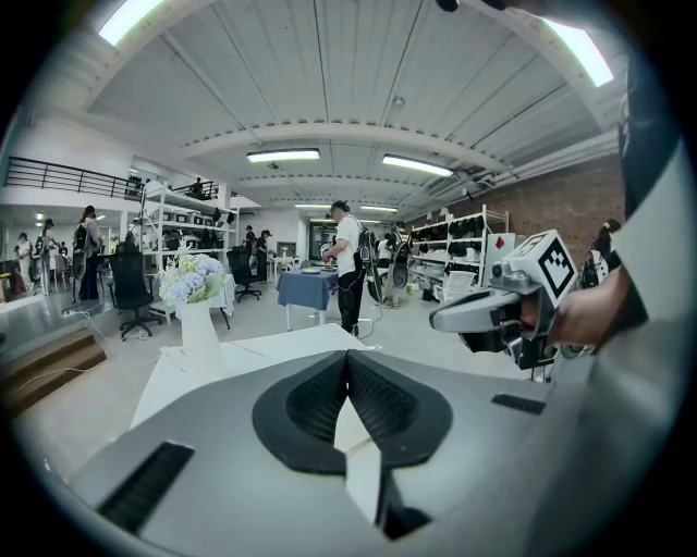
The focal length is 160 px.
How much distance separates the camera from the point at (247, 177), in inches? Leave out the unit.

143.1

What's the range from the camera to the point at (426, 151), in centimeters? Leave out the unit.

230.2

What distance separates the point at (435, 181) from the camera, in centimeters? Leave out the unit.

337.8

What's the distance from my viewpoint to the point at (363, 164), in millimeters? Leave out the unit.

3136

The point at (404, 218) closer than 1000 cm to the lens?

yes

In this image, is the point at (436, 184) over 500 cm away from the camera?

no

